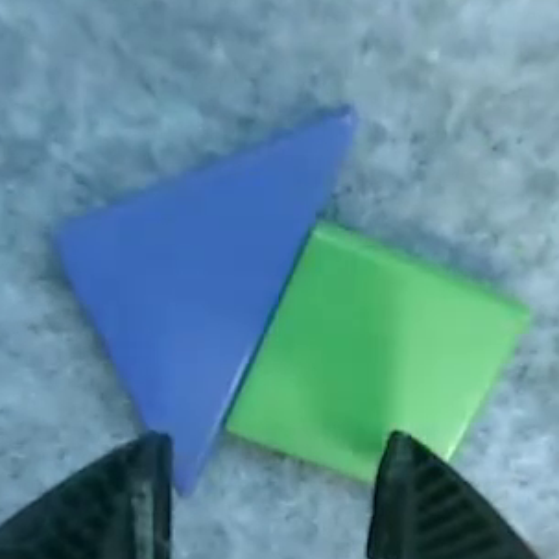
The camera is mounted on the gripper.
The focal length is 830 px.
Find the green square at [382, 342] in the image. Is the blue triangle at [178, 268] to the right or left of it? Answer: left
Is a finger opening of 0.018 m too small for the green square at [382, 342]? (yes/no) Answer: yes
